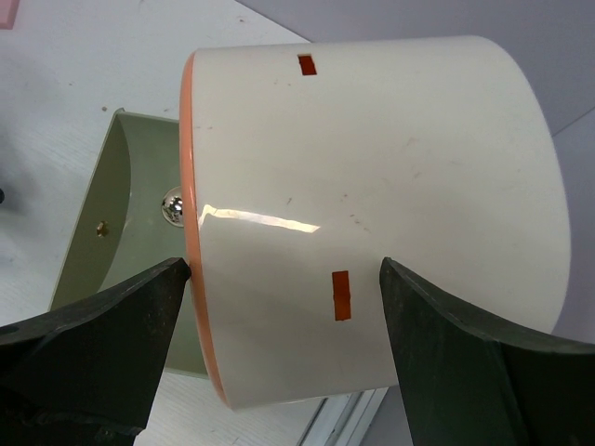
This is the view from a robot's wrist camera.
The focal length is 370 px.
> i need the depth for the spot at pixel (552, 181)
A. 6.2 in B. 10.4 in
A
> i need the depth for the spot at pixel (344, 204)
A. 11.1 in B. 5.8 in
B
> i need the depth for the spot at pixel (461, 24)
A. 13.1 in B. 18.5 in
A
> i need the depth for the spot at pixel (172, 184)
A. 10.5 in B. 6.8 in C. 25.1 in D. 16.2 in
D
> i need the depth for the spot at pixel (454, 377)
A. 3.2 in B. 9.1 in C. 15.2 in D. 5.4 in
A
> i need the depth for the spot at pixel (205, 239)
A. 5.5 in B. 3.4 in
A
